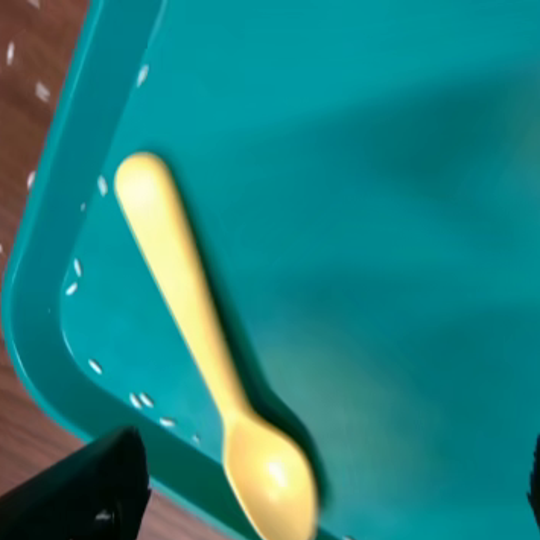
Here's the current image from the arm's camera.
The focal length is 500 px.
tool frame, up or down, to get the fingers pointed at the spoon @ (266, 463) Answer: Down.
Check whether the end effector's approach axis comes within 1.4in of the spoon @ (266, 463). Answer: No.
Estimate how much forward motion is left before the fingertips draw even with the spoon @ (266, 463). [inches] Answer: About 2.7in.
